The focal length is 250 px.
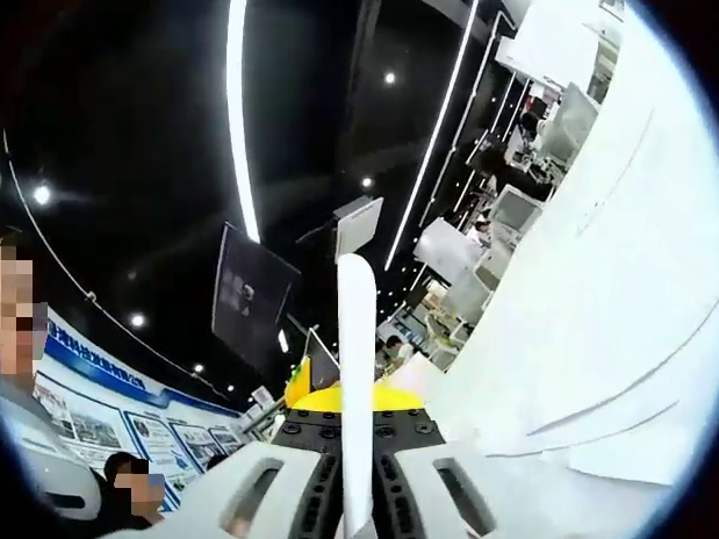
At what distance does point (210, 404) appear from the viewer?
3313 millimetres

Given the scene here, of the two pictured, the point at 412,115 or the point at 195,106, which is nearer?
the point at 195,106

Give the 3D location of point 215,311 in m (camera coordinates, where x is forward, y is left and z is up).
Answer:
(0.953, 0.649, -0.188)

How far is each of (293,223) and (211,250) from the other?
3.607 ft

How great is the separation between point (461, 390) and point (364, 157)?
3286 millimetres

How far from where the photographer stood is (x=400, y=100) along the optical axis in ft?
9.20

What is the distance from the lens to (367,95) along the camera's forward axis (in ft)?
7.94

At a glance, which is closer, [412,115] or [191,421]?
[191,421]

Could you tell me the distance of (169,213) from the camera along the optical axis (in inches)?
68.13

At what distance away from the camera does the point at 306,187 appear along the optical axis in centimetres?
280.3

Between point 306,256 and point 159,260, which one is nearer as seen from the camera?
point 159,260

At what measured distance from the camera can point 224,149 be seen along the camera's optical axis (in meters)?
1.81

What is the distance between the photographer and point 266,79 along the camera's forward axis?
1.55 metres

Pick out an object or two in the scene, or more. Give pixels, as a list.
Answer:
- papers [589, 318]

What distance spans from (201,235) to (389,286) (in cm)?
409.9

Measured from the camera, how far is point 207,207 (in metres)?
2.04

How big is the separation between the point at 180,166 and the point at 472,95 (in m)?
5.22

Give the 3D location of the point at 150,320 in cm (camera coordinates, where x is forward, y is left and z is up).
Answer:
(205.3, 247.2, -58.0)
